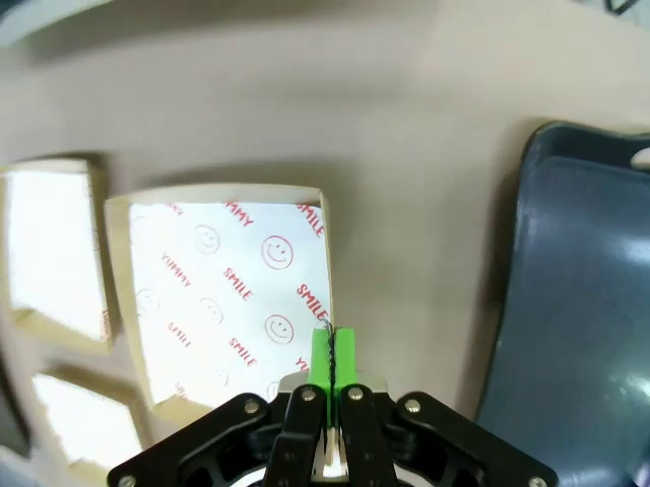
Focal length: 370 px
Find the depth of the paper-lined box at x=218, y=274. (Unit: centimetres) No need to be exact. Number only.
20
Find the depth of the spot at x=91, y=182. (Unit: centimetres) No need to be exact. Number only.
22
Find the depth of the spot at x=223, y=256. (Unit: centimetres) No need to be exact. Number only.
19
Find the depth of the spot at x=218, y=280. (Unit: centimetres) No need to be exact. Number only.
20
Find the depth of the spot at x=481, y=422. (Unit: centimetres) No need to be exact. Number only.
25
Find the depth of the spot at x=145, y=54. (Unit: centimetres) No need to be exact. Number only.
21
